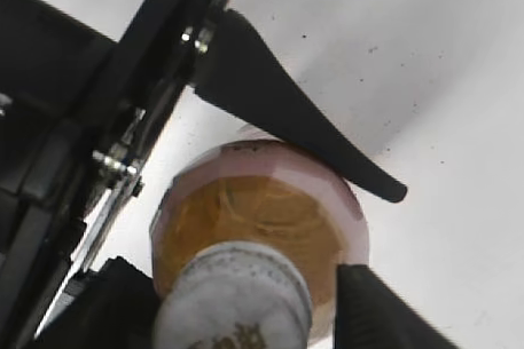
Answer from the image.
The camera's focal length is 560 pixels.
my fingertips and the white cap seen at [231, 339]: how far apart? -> The fingertips are 0.9 in from the white cap seen at [231, 339].
